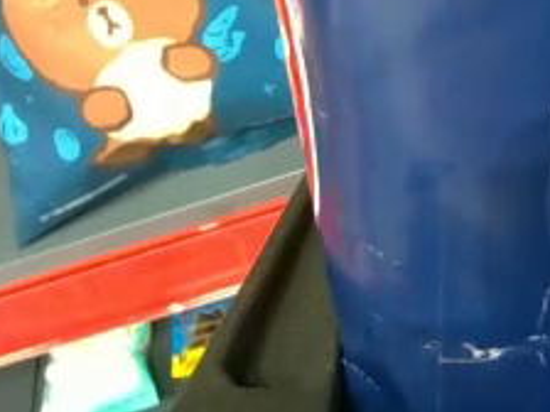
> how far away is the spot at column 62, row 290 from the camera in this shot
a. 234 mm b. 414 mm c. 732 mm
b. 414 mm
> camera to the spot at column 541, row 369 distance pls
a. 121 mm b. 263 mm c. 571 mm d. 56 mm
d. 56 mm
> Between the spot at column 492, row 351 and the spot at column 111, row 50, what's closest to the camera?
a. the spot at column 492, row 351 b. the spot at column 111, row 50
a. the spot at column 492, row 351
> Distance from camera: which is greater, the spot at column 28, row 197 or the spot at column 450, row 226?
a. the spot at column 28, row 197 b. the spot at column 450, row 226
a. the spot at column 28, row 197
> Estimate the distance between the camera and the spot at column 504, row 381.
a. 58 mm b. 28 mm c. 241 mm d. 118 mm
a. 58 mm
